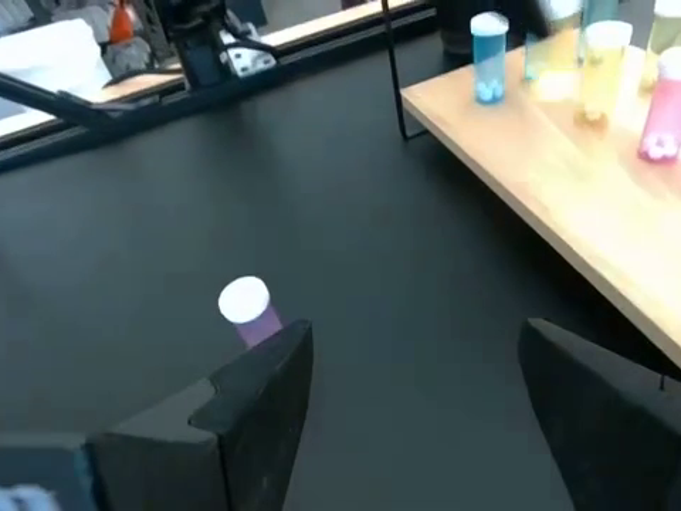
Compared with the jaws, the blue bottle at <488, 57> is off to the right.
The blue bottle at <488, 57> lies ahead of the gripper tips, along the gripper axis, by 11in.
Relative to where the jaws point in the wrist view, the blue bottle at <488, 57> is 3in up.
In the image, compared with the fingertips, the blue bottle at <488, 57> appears higher.
